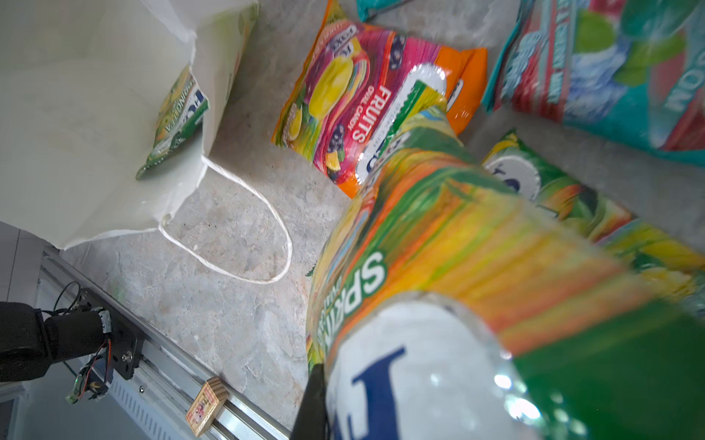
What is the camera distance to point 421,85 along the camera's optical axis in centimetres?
18.8

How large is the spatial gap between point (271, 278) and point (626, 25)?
307 millimetres

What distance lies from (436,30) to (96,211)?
323mm

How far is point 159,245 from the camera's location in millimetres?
369

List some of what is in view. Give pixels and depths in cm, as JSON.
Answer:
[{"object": "yellow-green packet", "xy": [439, 235], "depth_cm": 6.6}]

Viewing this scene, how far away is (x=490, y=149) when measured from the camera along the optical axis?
0.622ft

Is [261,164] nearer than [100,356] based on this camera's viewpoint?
Yes

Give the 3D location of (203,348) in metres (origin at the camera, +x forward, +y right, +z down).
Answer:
(0.317, -0.173, 0.134)

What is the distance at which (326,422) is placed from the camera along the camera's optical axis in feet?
0.209

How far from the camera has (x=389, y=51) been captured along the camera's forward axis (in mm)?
194

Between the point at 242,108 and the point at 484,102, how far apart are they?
269mm

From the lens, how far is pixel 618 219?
0.148m

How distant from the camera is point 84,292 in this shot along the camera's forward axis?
17.28 inches

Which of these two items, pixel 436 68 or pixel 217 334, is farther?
pixel 217 334

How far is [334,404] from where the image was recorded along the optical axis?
0.065 meters

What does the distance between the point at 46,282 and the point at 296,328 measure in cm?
64.8

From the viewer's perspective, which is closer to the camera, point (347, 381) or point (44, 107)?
point (347, 381)

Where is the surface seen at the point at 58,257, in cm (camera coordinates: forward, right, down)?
(51.9, -59.1, 3.9)
